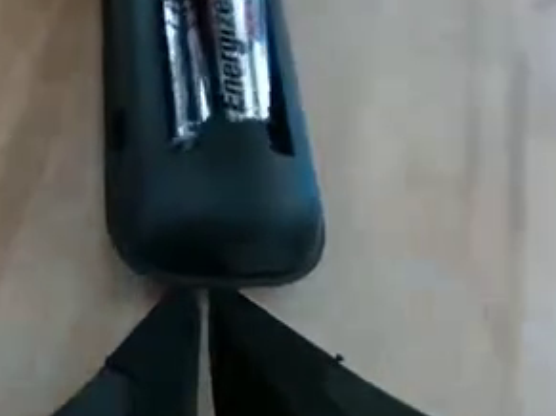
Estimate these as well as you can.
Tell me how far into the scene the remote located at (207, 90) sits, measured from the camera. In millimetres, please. Estimated at 117 mm.
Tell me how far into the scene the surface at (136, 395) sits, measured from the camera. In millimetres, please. Estimated at 65 mm.
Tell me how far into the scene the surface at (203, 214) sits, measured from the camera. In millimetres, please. Estimated at 110 mm.
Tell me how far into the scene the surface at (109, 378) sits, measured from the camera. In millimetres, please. Estimated at 68 mm.
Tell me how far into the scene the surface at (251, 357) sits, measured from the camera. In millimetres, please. Estimated at 78 mm.
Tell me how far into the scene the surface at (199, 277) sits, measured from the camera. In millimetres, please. Estimated at 114 mm.
